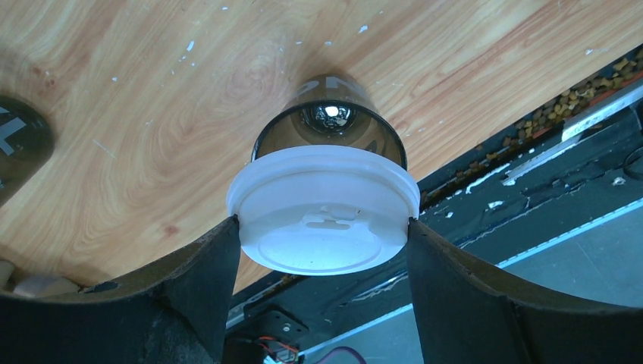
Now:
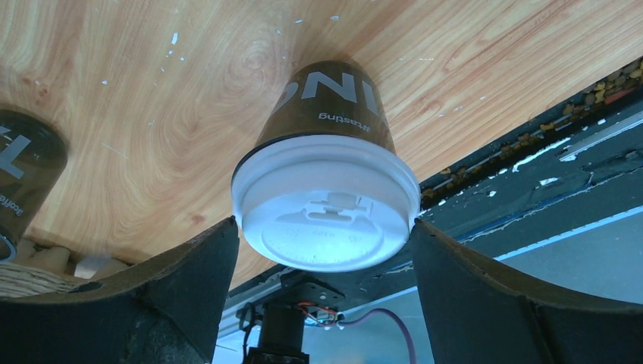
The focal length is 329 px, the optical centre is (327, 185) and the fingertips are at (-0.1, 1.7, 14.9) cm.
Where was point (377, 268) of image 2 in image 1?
[345, 294]
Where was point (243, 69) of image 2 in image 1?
[245, 78]
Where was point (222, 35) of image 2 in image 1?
[233, 47]
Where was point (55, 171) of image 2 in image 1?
[35, 164]
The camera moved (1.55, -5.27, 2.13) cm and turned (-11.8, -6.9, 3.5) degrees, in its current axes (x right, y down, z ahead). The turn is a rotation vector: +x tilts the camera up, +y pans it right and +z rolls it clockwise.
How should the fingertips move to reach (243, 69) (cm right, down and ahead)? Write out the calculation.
Match in image 1: (245, 78)
Lens distortion: small
Corrected for the turn = (245, 78) rotated by (11.8, 6.9, -3.5) degrees = (272, 5)
Shift in y = 5 − 69 = -64 px
Pixels from centre = 5 − 185 = -180 px
Depth = (focal length × move down − pixels from centre × move ahead) / shift = (329 × (-5.27) − (-180) × 2.13) / (-64) = (-1733.83 − (-383.4)) / (-64) = -1350.43 / (-64) = 21.1 cm
Right of the camera = (x − centre x) × depth / focal length = (243 − 327) × 21.1 / 329 = -5.4 cm
Down from the camera = (y − centre y) × depth / focal length = (69 − 185) × 21.1 / 329 = -7.4 cm
Offset = (right, down, depth) − fingertips = (-5.4, -7.4, 21.1) − (-0.1, 1.7, 14.9) = (-5.3, -9.1, 6.2) cm
Between the fingers? no
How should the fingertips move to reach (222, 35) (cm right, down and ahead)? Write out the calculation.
Match in image 1: (233, 47)
Lens distortion: small
Corrected for the turn = (233, 47) rotated by (11.8, 6.9, -3.5) degrees = (256, -30)
Shift in y = -30 − 35 = -65 px
Pixels from centre = -30 − 185 = -215 px
Depth = (focal length × move down − pixels from centre × move ahead) / shift = (329 × (-5.27) − (-215) × 2.13) / (-65) = (-1733.83 − (-457.95)) / (-65) = -1275.88 / (-65) = 19.6 cm
Right of the camera = (x − centre x) × depth / focal length = (222 − 327) × 19.6 / 329 = -6.3 cm
Down from the camera = (y − centre y) × depth / focal length = (35 − 185) × 19.6 / 329 = -8.9 cm
Offset = (right, down, depth) − fingertips = (-6.3, -8.9, 19.6) − (-0.1, 1.7, 14.9) = (-6.2, -10.6, 4.7) cm
Between the fingers? no
